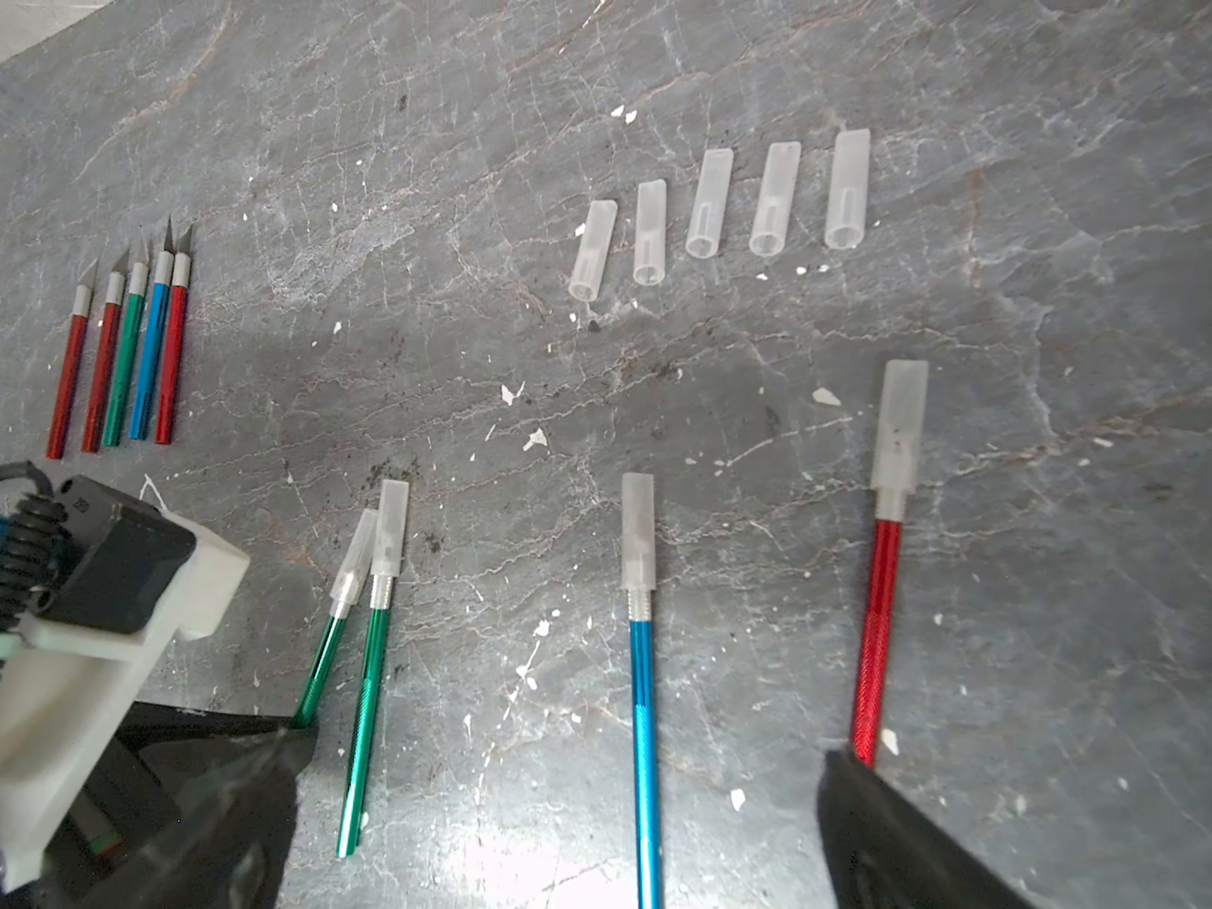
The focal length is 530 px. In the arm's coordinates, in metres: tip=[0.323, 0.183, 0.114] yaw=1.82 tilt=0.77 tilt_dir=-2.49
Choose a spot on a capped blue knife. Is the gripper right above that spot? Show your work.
Capped blue knife: pixel (642, 694)
Spot straight below the gripper: (669, 691)
Error right in the picture ~ -0.008 m
Error up in the picture ~ 0.000 m
Picture right, in the arm's axes = (cos(yaw), sin(yaw)) = (cos(1.82), sin(1.82)) = (-0.247, 0.969)
Picture up, in the arm's axes = (-sin(yaw), cos(yaw)) = (-0.969, -0.247)
Move = error right * picture right + error up * picture up = -0.008 * (-0.247, 0.969) + 0.000 * (-0.969, -0.247) = (0.002, -0.008) m
Target = tip + move = (0.323, 0.183) + (0.002, -0.008) = (0.325, 0.175) m
Distance to move = sqrt(0.002**2 + (-0.008)**2) = 0.008 m
Lined up (within 0.02 m)? 0.008 < 0.02, so yes
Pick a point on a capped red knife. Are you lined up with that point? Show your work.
Capped red knife: pixel (877, 621)
Spot straight below the gripper: (669, 691)
Error right in the picture ~ 0.067 m
Error up in the picture ~ 0.023 m
Picture right, in the arm's axes = (cos(yaw), sin(yaw)) = (cos(1.82), sin(1.82)) = (-0.247, 0.969)
Picture up, in the arm's axes = (-sin(yaw), cos(yaw)) = (-0.969, -0.247)
Move = error right * picture right + error up * picture up = 0.067 * (-0.247, 0.969) + 0.023 * (-0.969, -0.247) = (-0.039, 0.059) m
Target = tip + move = (0.323, 0.183) + (-0.039, 0.059) = (0.284, 0.242) m
Distance to move = sqrt((-0.039)**2 + 0.059**2) = 0.071 m
Lined up (within 0.02 m)? 0.071 >= 0.02, so no
